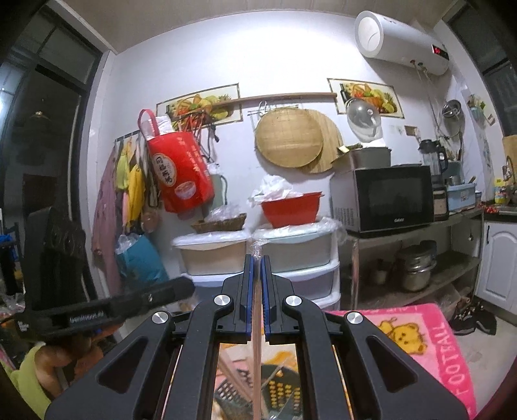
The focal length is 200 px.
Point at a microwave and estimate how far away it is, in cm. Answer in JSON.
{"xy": [379, 200], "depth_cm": 69.3}
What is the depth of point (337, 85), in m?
1.05
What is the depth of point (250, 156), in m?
1.10
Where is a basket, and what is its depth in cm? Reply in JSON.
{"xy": [230, 225], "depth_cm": 83.9}
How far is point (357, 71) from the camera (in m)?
1.04
